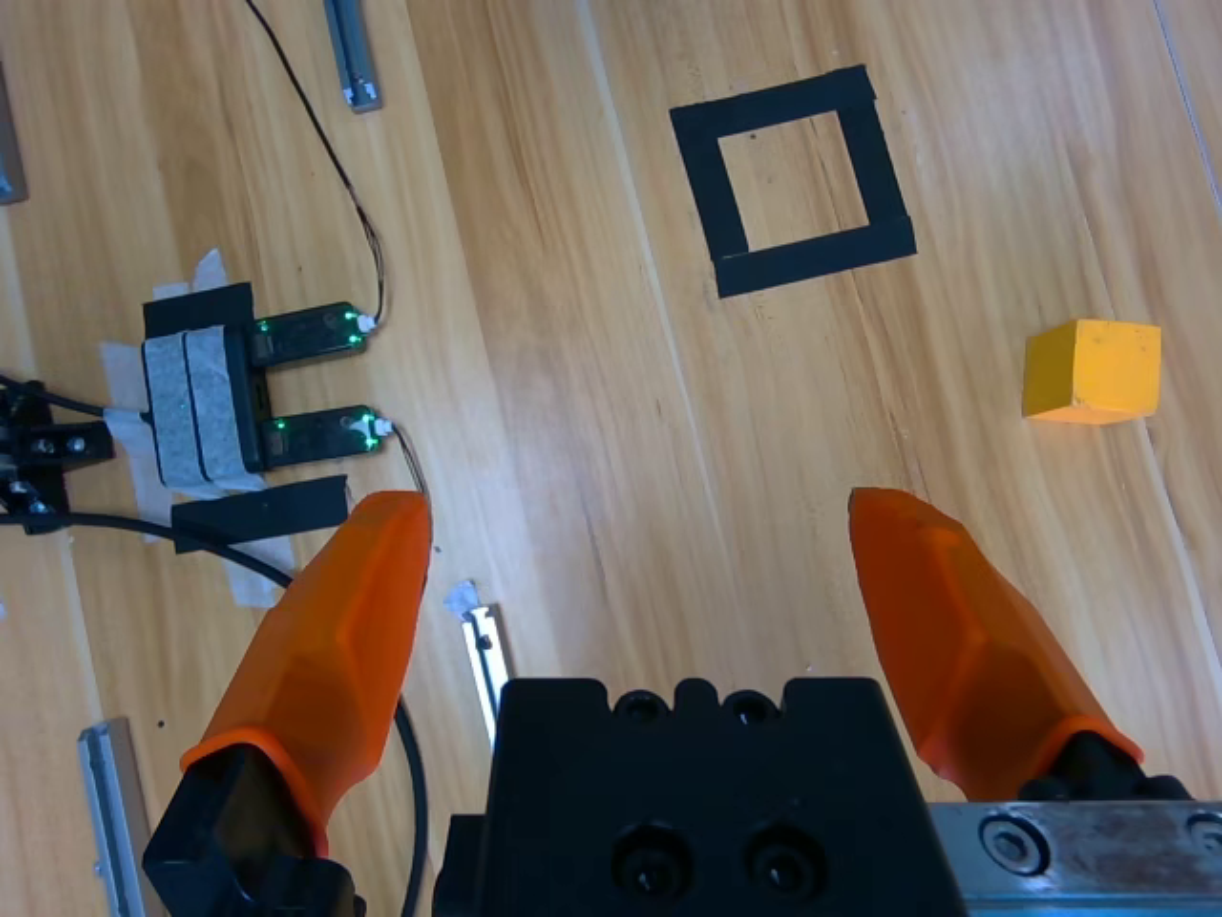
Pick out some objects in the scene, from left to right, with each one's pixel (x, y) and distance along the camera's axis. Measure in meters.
1. black tape square: [850, 92]; 0.379 m
2. orange cube: [1089, 371]; 0.329 m

